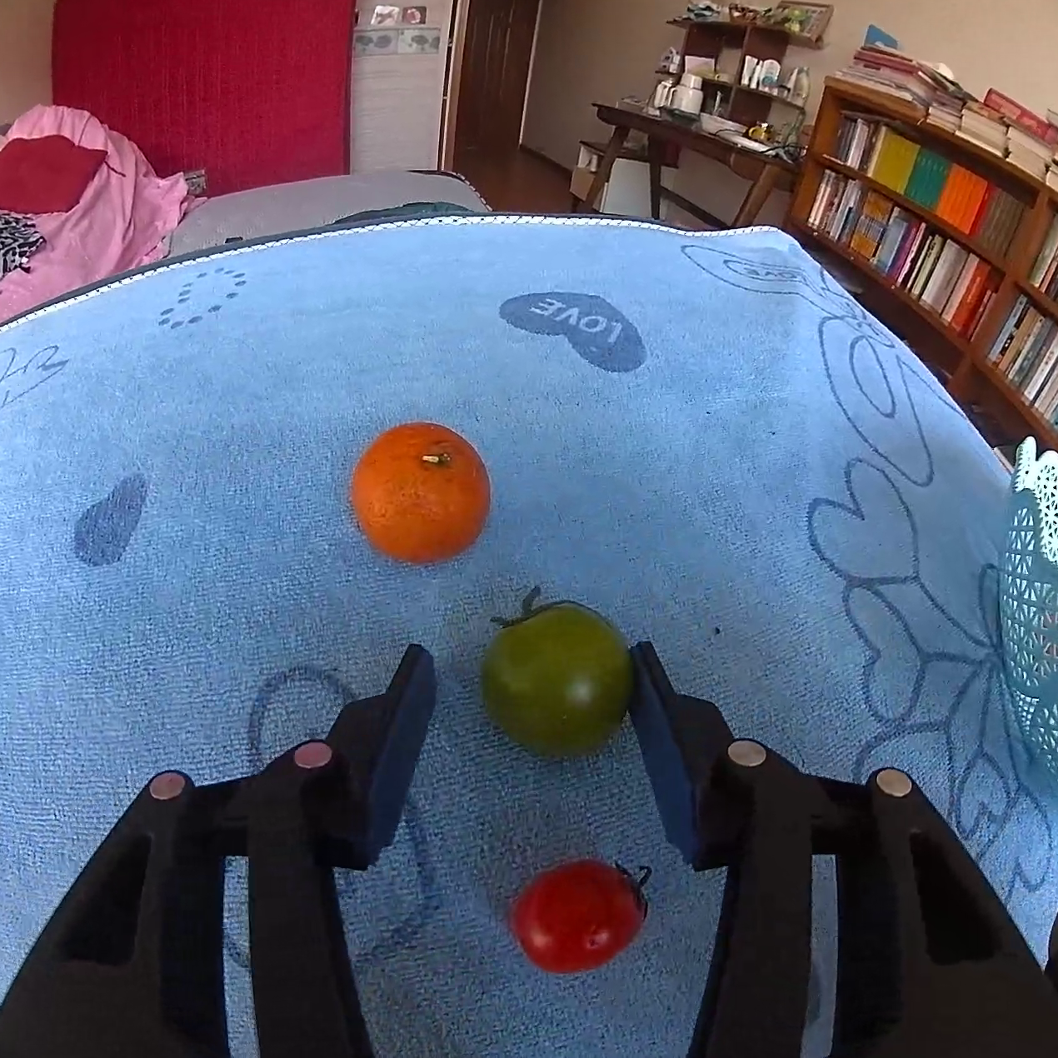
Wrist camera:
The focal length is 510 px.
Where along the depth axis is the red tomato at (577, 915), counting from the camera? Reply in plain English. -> Looks like 0.079 m.
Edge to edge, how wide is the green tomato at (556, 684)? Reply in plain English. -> About 0.034 m.
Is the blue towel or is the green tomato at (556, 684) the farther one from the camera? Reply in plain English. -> The blue towel is further.
